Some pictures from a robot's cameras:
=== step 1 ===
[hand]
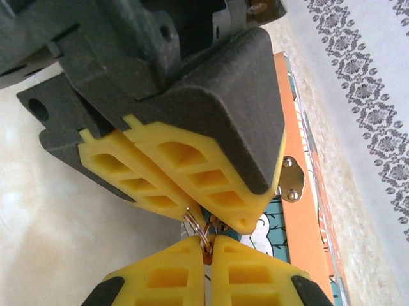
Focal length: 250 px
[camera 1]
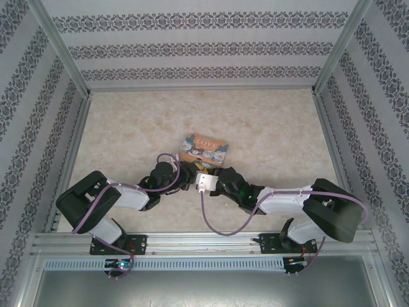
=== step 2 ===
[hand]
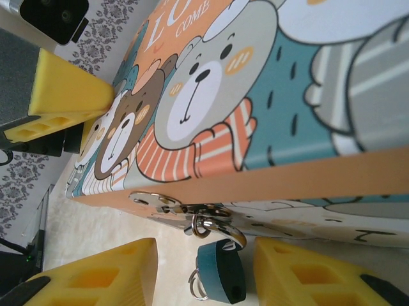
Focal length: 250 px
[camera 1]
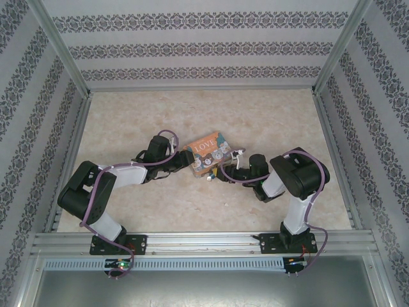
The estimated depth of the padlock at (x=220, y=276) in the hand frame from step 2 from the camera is 9.8 cm.
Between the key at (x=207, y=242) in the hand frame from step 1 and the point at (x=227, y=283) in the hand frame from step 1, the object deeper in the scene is the key at (x=207, y=242) in the hand frame from step 1.
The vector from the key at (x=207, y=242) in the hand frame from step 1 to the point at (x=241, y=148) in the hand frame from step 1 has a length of 4.4 cm.
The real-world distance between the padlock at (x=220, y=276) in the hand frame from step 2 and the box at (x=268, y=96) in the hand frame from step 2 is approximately 8.0 cm.
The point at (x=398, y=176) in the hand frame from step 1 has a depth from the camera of 48.9 cm.
